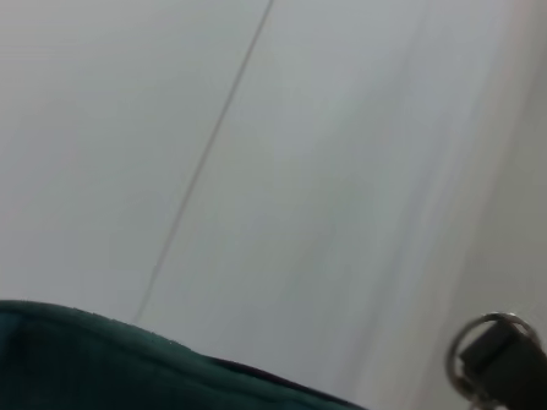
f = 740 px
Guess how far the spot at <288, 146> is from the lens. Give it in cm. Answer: 81.3 cm
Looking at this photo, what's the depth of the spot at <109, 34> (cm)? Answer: 54.1 cm
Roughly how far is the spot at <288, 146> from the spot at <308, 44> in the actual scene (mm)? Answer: 109 mm
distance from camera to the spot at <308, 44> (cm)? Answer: 79.3 cm
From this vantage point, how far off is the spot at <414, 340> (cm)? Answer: 143.5 cm
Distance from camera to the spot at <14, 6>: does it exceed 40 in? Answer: no
